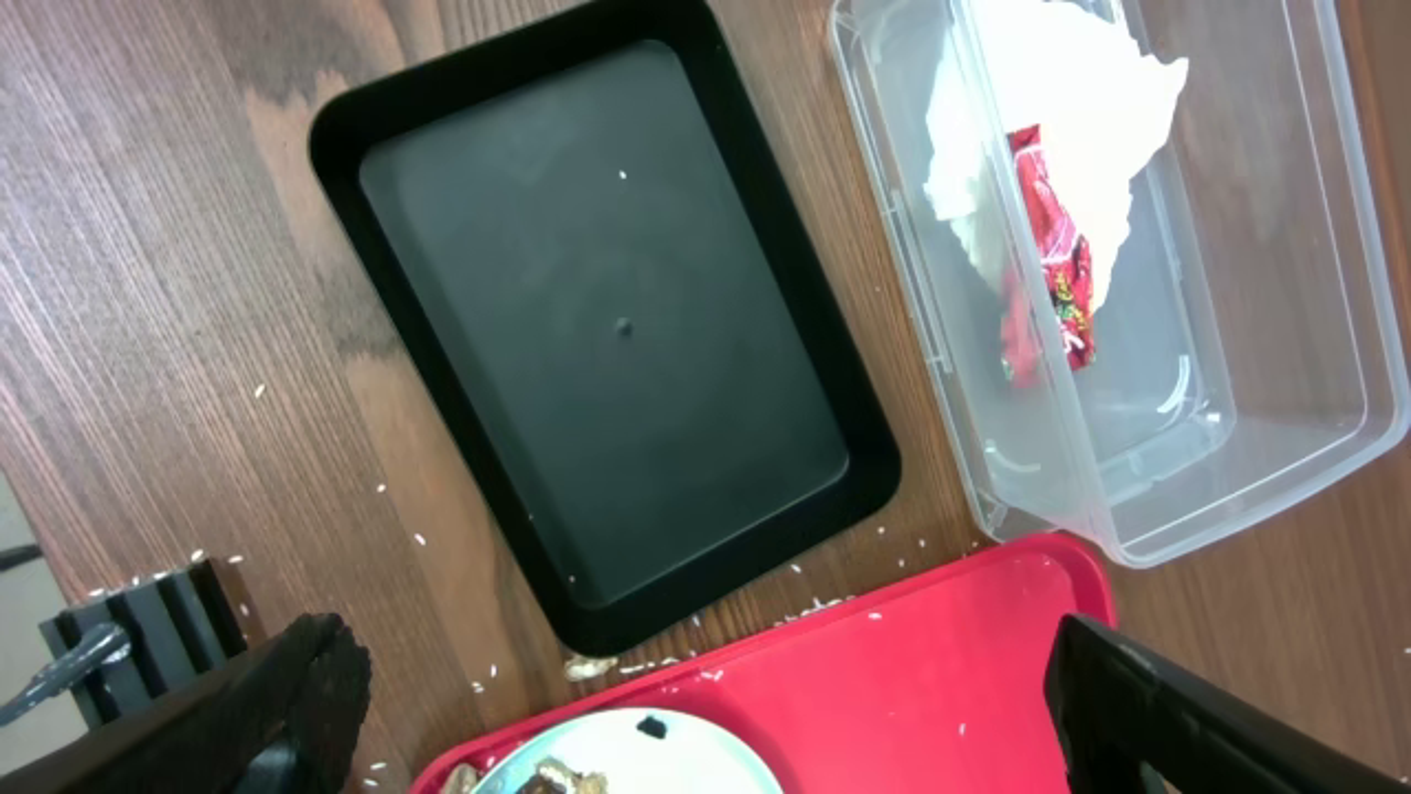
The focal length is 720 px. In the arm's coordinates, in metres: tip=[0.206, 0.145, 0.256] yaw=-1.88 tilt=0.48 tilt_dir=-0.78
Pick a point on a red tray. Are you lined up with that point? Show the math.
Red tray: pixel (878, 695)
Going straight down, the gripper lands at: (580, 447)
Error right in the picture ≈ 0.165 m
Error up in the picture ≈ -0.142 m
Picture right, in the arm's axes = (cos(yaw), sin(yaw)) = (cos(-1.88), sin(-1.88)) = (-0.304, -0.953)
Picture up, in the arm's axes = (-sin(yaw), cos(yaw)) = (0.953, -0.304)
Move = error right · picture right + error up · picture up = 0.165 · (-0.304, -0.953) + (-0.142) · (0.953, -0.304) = (-0.185, -0.114) m
Goal = tip + move = (0.206, 0.145) + (-0.185, -0.114) = (0.021, 0.031) m
Distance to move = √((-0.185)² + (-0.114)²) = 0.217 m
Lined up (within 0.02 m)? 0.217 ≥ 0.02, so no
